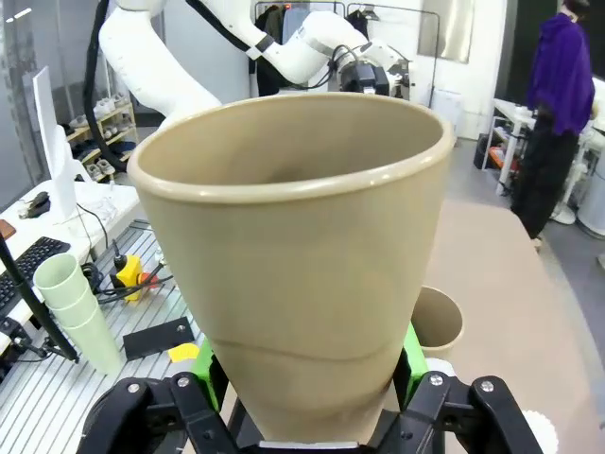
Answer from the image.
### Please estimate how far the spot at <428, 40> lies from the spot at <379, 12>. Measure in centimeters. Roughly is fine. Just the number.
60

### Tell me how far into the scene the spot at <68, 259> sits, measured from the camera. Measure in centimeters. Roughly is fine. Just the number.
47

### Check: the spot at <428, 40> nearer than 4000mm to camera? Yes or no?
yes

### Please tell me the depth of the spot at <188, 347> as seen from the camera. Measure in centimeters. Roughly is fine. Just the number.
61

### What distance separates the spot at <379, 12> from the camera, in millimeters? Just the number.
3023

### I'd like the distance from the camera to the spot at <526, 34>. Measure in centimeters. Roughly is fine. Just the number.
277

